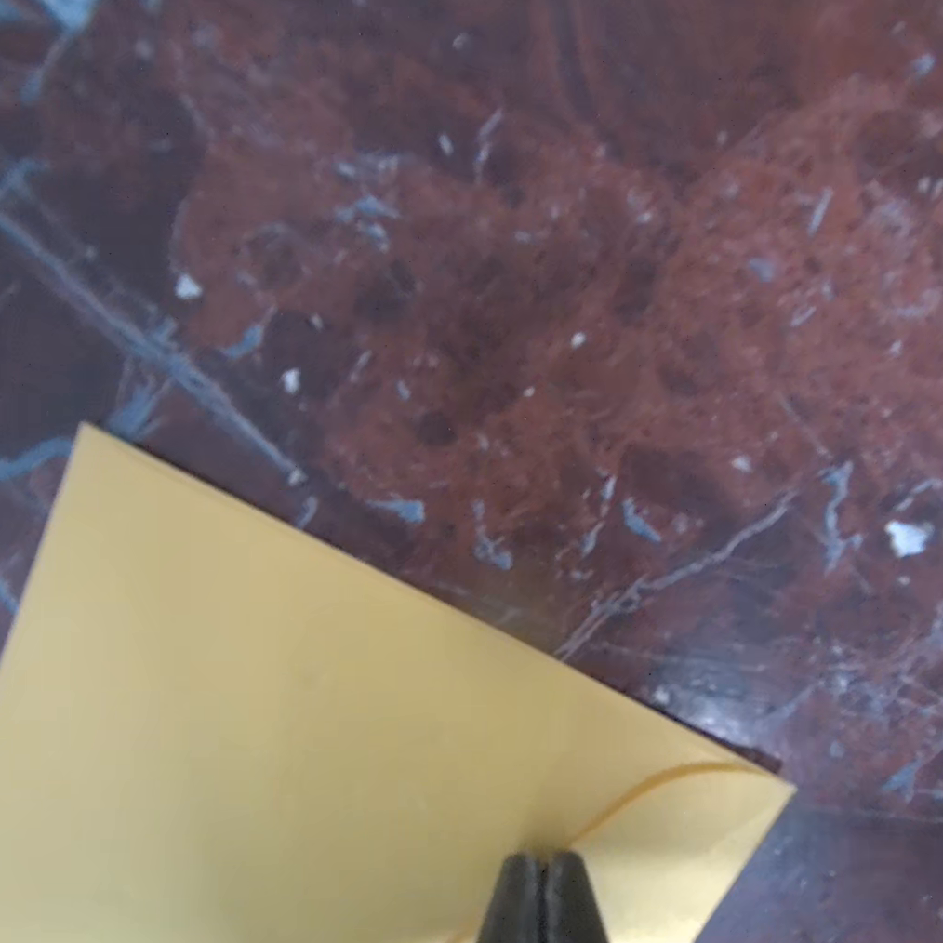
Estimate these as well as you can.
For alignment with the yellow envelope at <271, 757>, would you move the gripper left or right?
left
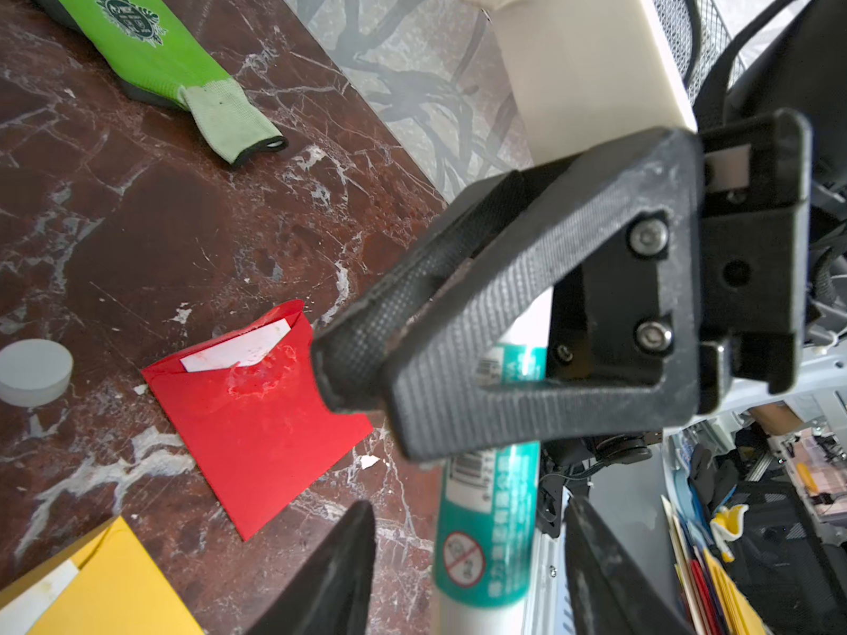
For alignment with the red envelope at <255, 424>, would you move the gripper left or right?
left
